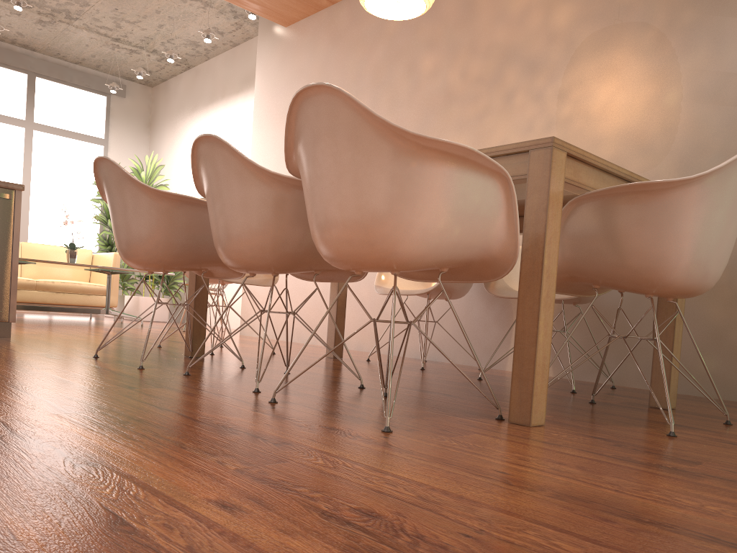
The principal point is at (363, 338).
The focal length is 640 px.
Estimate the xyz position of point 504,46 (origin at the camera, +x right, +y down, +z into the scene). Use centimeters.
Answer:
(88, -182, 396)

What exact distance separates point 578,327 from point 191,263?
2.12 m

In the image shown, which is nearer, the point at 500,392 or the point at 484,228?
the point at 484,228

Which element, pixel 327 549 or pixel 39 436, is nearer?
pixel 327 549

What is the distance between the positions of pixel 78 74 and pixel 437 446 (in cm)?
910

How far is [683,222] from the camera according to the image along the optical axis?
184 centimetres

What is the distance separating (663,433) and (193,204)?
1.95 meters

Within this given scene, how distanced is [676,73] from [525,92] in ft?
2.91

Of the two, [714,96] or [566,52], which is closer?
[714,96]

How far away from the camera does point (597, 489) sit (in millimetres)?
1137

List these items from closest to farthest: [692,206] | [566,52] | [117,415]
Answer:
[117,415]
[692,206]
[566,52]

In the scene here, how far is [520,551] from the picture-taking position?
2.63 feet

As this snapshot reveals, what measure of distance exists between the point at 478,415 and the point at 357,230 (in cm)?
70

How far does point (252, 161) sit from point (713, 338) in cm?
232

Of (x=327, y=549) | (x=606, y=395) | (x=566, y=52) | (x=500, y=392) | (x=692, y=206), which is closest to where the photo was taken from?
(x=327, y=549)

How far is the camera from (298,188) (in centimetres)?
214

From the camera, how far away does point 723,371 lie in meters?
3.00

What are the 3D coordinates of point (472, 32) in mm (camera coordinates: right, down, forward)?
(710, -1992, 4144)

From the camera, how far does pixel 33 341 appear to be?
357cm

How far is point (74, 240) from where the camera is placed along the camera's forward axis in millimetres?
8795

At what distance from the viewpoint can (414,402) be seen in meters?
2.13

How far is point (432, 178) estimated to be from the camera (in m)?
1.60

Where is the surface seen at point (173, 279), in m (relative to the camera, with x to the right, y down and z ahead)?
(-2.44, -0.75, 8.17)
